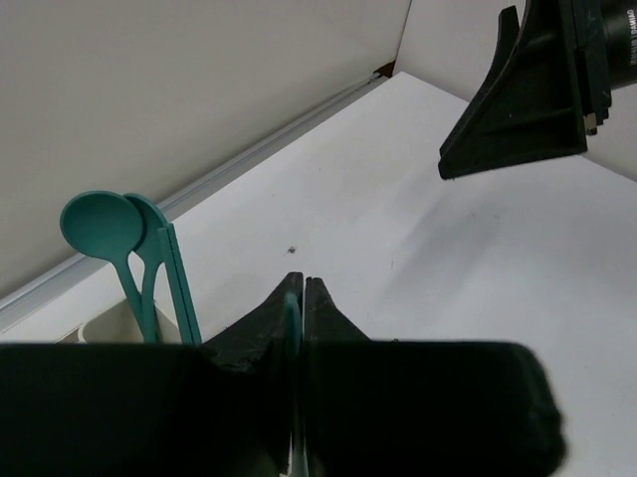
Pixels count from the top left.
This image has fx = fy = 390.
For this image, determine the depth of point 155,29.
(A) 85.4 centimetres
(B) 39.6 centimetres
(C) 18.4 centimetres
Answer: (B)
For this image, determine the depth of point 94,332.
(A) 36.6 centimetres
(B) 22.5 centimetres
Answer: (B)
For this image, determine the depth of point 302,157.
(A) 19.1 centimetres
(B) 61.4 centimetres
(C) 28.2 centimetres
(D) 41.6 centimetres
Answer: (B)
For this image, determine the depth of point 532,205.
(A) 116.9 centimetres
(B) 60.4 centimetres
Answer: (B)
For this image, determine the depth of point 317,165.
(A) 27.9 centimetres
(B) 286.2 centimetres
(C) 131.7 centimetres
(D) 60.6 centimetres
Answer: (D)
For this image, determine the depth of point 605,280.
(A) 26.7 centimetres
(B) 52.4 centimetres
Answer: (B)
